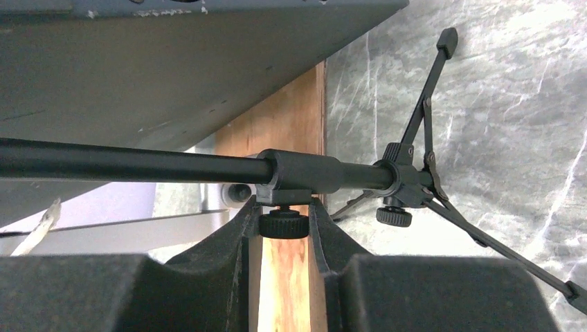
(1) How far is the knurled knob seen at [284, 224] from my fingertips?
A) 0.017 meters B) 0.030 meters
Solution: B) 0.030 meters
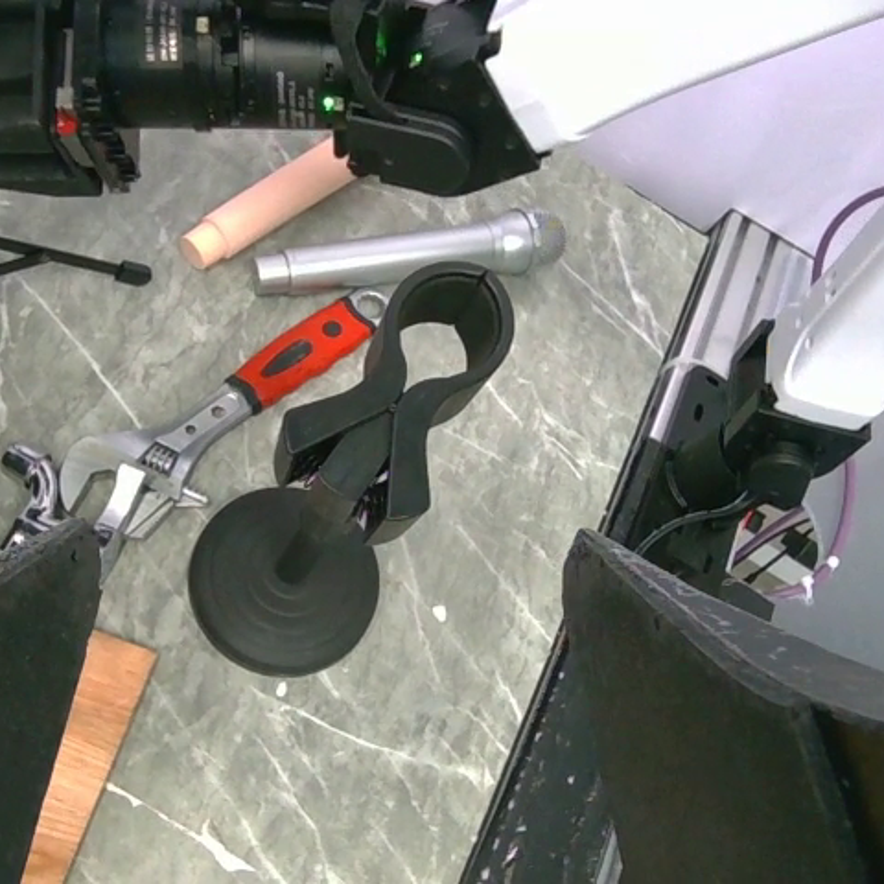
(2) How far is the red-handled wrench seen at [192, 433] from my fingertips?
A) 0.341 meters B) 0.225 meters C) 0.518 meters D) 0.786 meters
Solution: A) 0.341 meters
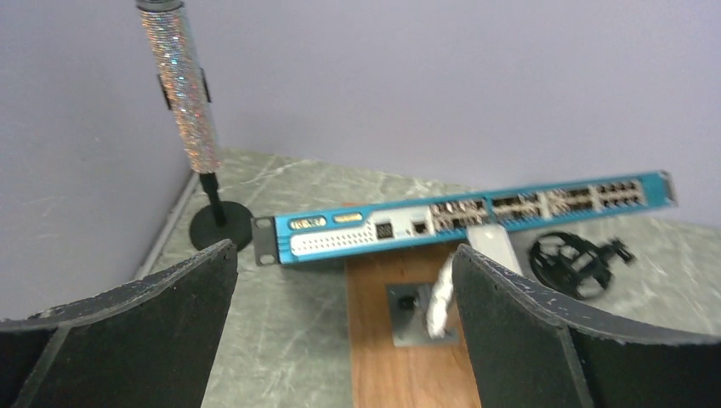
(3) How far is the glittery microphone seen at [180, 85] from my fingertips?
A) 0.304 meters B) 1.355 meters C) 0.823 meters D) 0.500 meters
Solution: A) 0.304 meters
